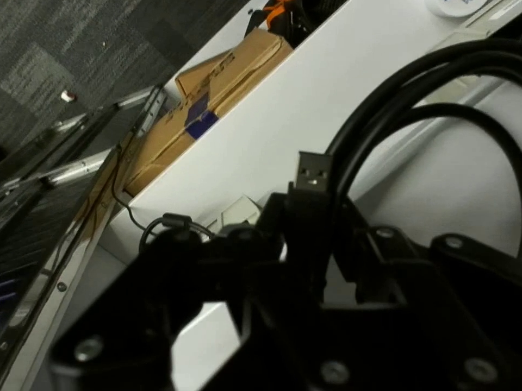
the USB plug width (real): 13 millimeters
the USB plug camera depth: 157 millimeters
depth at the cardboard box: 581 millimeters
